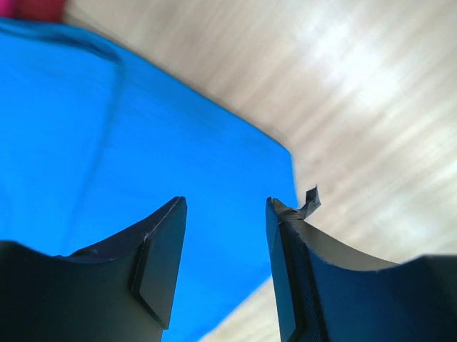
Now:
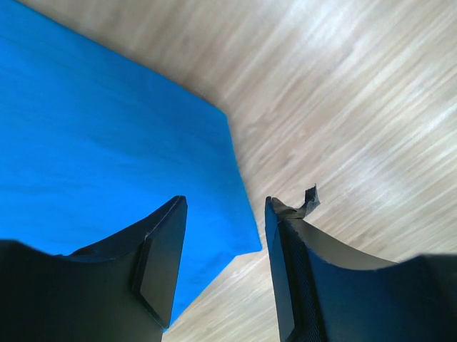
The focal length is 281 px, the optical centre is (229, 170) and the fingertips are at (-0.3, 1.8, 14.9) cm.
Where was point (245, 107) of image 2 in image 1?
[305, 149]
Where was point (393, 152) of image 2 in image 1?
[416, 191]
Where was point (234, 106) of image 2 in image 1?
[297, 148]
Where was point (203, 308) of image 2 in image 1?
[249, 314]
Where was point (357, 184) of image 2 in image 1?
[387, 215]
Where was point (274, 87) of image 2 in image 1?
[327, 137]
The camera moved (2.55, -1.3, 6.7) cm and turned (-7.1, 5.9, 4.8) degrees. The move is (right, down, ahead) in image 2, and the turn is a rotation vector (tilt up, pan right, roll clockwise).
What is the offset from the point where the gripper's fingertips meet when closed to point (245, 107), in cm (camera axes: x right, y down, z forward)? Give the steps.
Match in image 1: (305, 149)
Lens distortion: small
Corrected for the turn = (305, 149) rotated by (7.1, -5.9, -4.8) degrees = (272, 109)
Parallax in x = 272 − 245 = 27 px
Pixels from centre = 272 − 229 = 43 px
Depth = (focal length × move right − pixels from centre × move ahead) / parallax = (281 × 2.55 − 43 × 6.7) / 27 = (716.55 − 288.1) / 27 = 428.45 / 27 = 15.9 cm
Right of the camera = (x − centre x) × depth / focal length = (245 − 229) × 15.9 / 281 = 0.9 cm
Down from the camera = (y − centre y) × depth / focal length = (107 − 170) × 15.9 / 281 = -3.6 cm
Offset = (right, down, depth) − fingertips = (0.9, -3.6, 15.9) − (-0.3, 1.8, 14.9) = (1.2, -5.4, 1.0) cm
Is that point where the fingertips would close? no
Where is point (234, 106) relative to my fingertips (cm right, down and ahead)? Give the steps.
Match in image 1: (297, 148)
Lens distortion: small
Corrected for the turn = (297, 148) rotated by (7.1, -5.9, -4.8) degrees = (264, 109)
Parallax in x = 264 − 234 = 30 px
Pixels from centre = 264 − 229 = 35 px
Depth = (focal length × move right − pixels from centre × move ahead) / parallax = (281 × 2.55 − 35 × 6.7) / 30 = (716.55 − 234.5) / 30 = 482.05 / 30 = 16.1 cm
Right of the camera = (x − centre x) × depth / focal length = (234 − 229) × 16.1 / 281 = 0.3 cm
Down from the camera = (y − centre y) × depth / focal length = (106 − 170) × 16.1 / 281 = -3.7 cm
Offset = (right, down, depth) − fingertips = (0.3, -3.7, 16.1) − (-0.3, 1.8, 14.9) = (0.6, -5.5, 1.2) cm
Is that point where the fingertips would close? no
